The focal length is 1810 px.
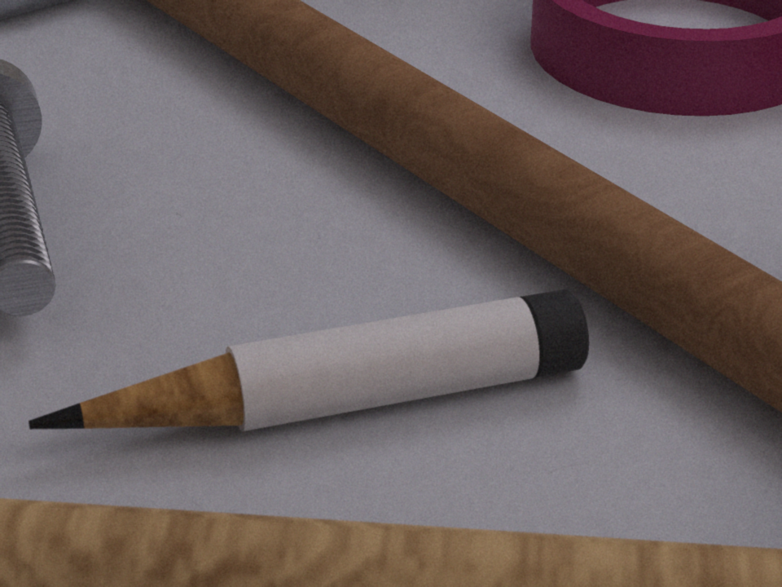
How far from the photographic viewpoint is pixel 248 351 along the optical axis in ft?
1.29

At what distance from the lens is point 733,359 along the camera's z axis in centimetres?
40.1

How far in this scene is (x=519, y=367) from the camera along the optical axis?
406 mm

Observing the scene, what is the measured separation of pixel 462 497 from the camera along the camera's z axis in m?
0.38

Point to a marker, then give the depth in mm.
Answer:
(351,368), 394 mm

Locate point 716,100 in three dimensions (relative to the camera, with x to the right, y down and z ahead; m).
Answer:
(0.095, -0.056, 0.525)

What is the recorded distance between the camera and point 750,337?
0.40 metres

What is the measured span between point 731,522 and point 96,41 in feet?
0.92

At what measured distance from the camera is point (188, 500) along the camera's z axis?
380 millimetres

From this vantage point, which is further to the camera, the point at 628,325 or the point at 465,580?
the point at 628,325

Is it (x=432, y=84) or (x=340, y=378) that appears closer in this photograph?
(x=340, y=378)

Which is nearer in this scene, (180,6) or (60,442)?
(60,442)

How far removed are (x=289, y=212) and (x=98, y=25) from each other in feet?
0.44

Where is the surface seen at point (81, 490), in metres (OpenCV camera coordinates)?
(-0.065, 0.042, 0.382)

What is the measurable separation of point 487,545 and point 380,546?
20 mm

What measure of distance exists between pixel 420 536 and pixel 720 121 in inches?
9.15

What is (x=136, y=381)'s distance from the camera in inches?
16.36

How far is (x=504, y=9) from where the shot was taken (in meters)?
0.59
